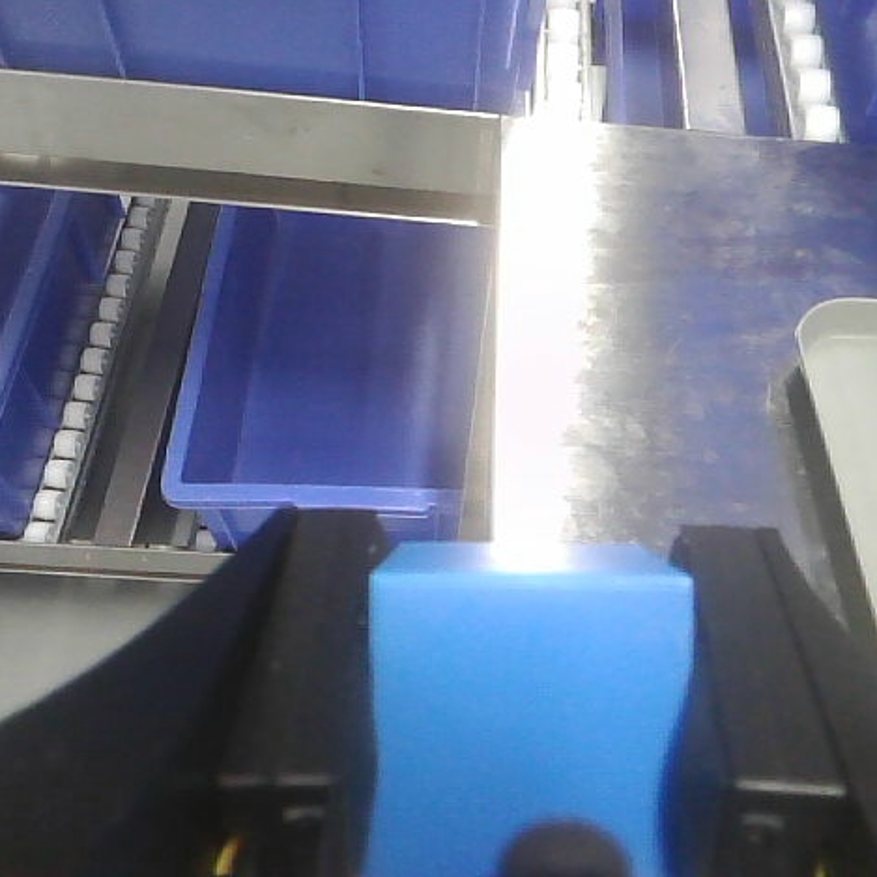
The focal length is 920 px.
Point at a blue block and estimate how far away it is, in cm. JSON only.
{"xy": [531, 679], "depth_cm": 8.9}
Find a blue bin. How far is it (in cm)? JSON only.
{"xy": [17, 363], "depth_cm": 90.0}
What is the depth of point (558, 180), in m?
0.500
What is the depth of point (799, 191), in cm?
51.3
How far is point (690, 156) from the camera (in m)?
0.525
